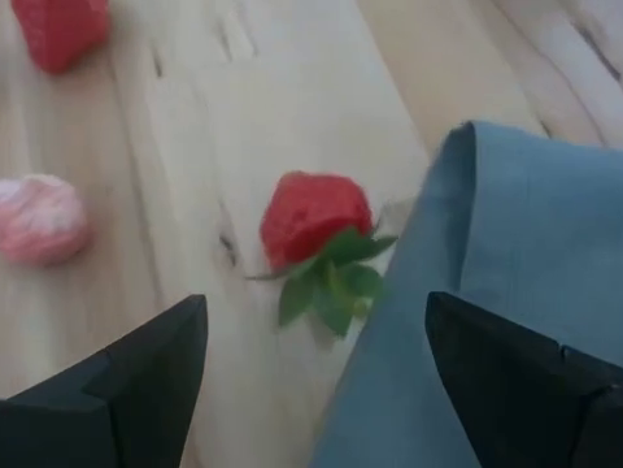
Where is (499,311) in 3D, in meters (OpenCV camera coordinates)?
(0.053, 0.022, 0.125)

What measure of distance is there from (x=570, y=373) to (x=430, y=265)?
69mm

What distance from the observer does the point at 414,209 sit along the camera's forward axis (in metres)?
0.14

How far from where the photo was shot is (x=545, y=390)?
0.07 meters

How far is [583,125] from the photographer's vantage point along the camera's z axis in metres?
0.16

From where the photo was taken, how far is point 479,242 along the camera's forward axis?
0.13 metres

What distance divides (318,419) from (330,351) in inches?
0.76

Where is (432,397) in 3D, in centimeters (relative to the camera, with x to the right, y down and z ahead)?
(3.3, 4.5, 11.8)

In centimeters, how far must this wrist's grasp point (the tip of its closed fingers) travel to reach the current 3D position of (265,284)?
2.8

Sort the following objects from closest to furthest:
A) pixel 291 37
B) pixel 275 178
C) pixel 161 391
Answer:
pixel 161 391, pixel 275 178, pixel 291 37

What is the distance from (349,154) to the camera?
15.0 centimetres

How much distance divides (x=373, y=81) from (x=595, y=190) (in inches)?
3.20

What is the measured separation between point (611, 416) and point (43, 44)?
177mm

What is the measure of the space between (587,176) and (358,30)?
0.318 ft

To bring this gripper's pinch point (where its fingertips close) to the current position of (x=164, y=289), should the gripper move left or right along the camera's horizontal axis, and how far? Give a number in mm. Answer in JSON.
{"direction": "left", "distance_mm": 48}

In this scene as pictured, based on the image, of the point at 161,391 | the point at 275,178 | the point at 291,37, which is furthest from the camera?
the point at 291,37

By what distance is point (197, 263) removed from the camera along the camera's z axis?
0.435ft

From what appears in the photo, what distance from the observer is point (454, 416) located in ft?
0.38

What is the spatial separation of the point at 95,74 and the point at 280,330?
116 mm

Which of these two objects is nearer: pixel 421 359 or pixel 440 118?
pixel 421 359

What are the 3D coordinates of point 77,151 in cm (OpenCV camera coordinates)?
(-8.2, -2.9, 14.1)

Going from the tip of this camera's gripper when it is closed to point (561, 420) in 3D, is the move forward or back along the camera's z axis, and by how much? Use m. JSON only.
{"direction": "back", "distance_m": 0.044}

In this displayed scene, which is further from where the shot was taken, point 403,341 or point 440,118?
point 440,118

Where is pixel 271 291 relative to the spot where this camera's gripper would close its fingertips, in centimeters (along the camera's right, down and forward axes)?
(-1.4, -0.1, 2.2)

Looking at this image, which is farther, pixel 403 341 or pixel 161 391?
pixel 403 341

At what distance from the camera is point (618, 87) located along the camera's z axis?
170mm

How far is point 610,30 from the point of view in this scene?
7.02 inches
